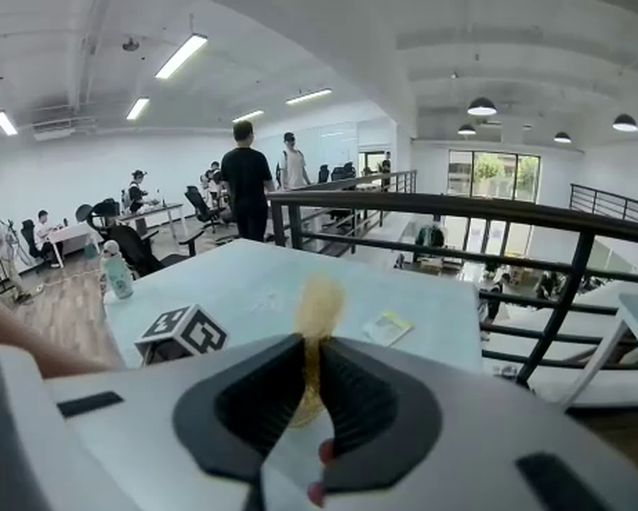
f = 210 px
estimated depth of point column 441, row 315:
52 cm
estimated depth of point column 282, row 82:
391 cm
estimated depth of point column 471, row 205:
68 cm
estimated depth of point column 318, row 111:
472 cm
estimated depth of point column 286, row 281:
75 cm
